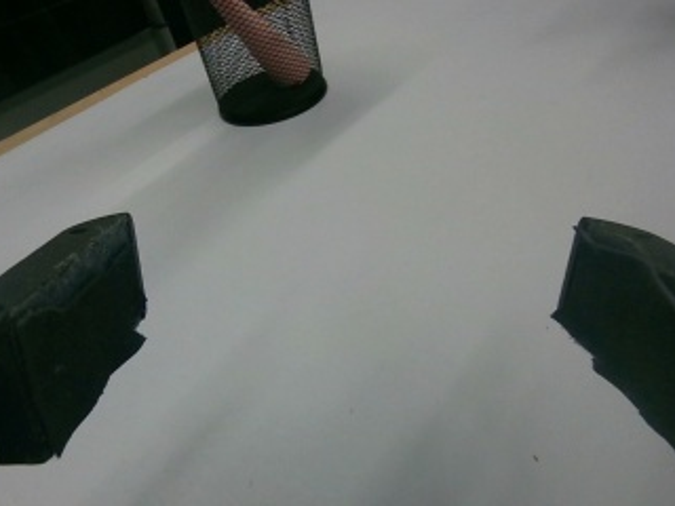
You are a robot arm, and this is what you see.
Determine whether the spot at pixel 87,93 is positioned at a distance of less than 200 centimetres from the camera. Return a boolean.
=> True
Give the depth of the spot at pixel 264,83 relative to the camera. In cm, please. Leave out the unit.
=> 31.4
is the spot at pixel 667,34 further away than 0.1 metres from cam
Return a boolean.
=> True
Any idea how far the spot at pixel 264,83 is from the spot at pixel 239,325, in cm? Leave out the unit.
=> 19.6
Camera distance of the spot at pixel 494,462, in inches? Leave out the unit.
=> 5.2
